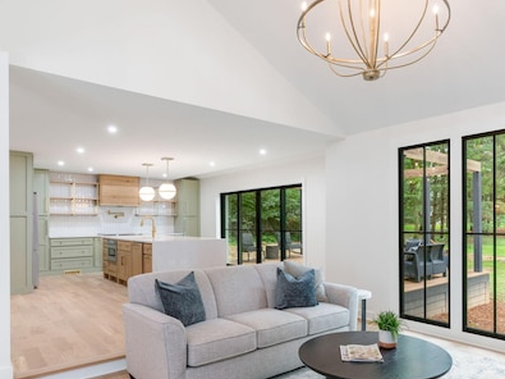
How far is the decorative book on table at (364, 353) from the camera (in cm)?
267.5
